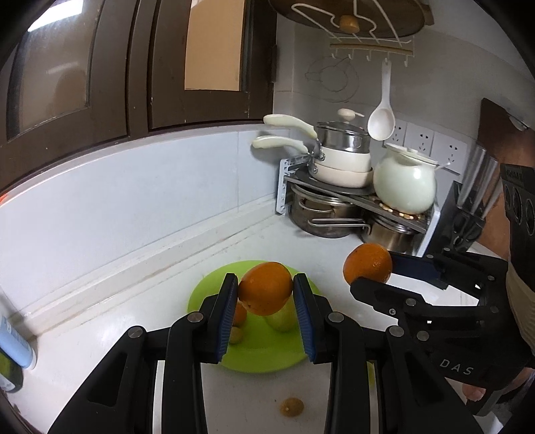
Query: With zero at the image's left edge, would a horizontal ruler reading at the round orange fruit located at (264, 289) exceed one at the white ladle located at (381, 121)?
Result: no
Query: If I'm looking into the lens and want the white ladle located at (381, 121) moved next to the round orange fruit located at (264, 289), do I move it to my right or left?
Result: right
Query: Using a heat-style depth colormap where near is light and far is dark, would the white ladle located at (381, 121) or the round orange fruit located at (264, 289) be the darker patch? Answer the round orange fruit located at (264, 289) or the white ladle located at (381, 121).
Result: the white ladle
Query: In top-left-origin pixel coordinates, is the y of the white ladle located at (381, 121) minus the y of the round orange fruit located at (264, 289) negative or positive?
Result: negative
